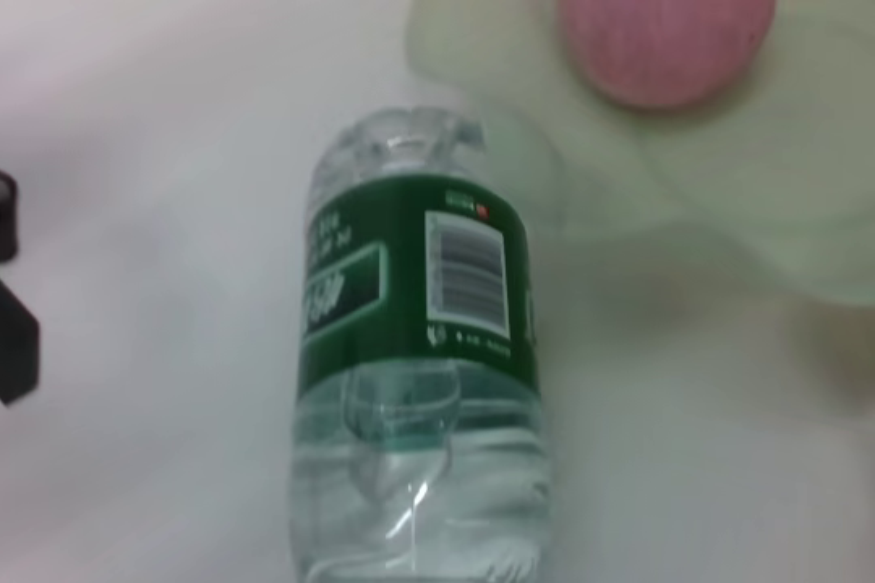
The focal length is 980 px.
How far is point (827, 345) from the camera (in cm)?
27.2
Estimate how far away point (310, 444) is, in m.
0.218
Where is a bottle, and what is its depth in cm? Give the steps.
Pixel: (422, 468)
Edge pixels: (295, 442), (545, 442)
Size in pixels = 545 − 295 = 250 px
True size ≈ 5.7 cm
Depth = focal length × true size / size in pixels = 980 × 5.7 / 250 = 22.3 cm
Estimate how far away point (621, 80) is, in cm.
29.9
